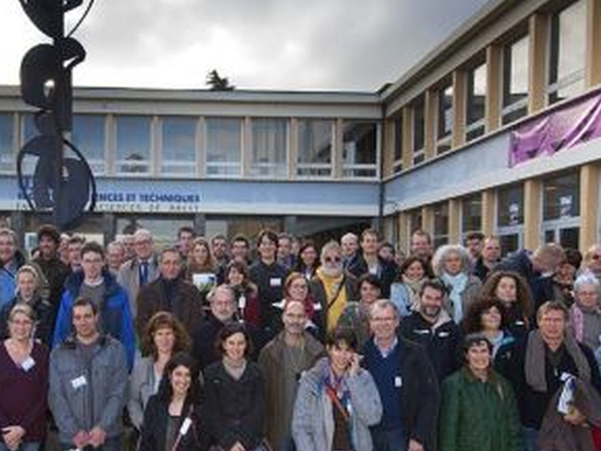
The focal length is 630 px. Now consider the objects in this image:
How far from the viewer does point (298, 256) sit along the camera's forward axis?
7480mm

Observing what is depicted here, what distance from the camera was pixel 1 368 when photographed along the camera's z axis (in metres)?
4.03

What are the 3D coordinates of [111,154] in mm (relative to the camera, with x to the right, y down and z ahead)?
(-7122, -2650, 23252)

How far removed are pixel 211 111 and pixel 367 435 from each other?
2120 cm

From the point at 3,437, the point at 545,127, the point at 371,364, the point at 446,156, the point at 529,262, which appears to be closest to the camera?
the point at 3,437

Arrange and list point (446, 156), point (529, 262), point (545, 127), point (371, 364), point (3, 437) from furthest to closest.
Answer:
point (446, 156)
point (545, 127)
point (529, 262)
point (371, 364)
point (3, 437)

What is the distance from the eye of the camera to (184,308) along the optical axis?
5.37 metres

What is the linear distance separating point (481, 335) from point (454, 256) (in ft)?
4.72

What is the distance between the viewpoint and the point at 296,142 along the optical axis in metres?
24.8

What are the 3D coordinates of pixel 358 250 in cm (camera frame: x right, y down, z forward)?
(67, 34, 824)

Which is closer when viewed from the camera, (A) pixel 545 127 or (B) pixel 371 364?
(B) pixel 371 364

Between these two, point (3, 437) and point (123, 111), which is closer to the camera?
point (3, 437)

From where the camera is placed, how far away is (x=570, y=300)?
6.34 metres

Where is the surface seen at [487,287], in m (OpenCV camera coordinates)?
(1.46, 0.53, 5.46)

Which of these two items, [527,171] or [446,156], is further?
[446,156]

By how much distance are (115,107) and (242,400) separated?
2106cm

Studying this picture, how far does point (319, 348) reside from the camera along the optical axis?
15.2 feet

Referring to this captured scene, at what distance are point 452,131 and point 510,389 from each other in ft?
53.5

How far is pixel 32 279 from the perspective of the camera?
192 inches

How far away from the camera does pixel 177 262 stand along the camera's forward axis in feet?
18.0

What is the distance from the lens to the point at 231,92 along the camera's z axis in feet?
79.7

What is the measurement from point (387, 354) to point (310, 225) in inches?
814

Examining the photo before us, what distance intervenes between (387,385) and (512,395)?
0.94 meters
